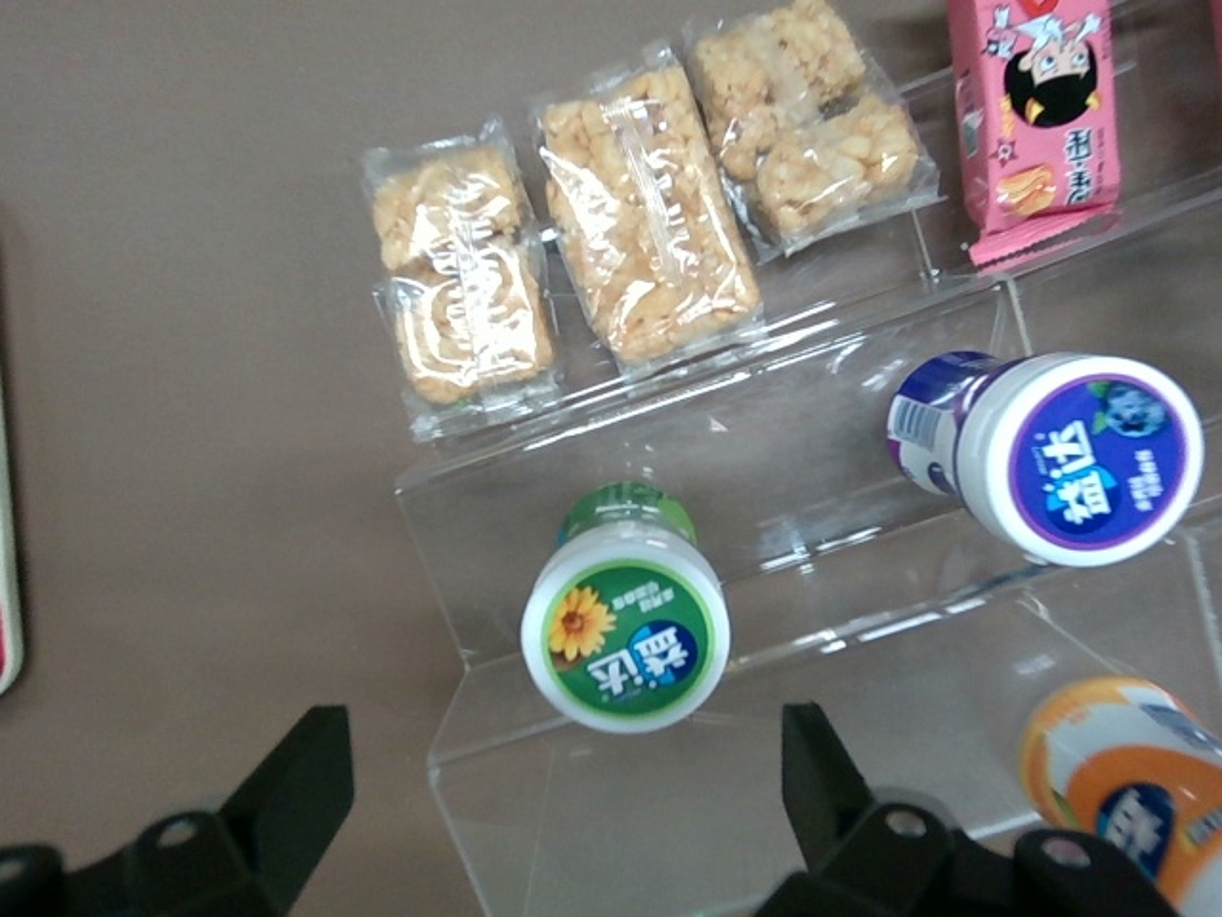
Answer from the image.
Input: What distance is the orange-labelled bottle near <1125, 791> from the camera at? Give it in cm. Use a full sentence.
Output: From the viewpoint of this photo, the orange-labelled bottle near <1125, 791> is 17.7 cm away.
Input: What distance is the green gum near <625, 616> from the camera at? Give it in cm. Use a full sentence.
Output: From the viewpoint of this photo, the green gum near <625, 616> is 19.1 cm away.
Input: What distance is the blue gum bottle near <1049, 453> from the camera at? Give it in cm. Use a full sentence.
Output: From the viewpoint of this photo, the blue gum bottle near <1049, 453> is 18.4 cm away.
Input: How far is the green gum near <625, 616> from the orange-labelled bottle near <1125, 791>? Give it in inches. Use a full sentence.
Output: The distance from the green gum near <625, 616> to the orange-labelled bottle near <1125, 791> is 5.1 in.
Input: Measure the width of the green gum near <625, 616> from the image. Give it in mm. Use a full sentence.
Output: The real width of the green gum near <625, 616> is roughly 54 mm.
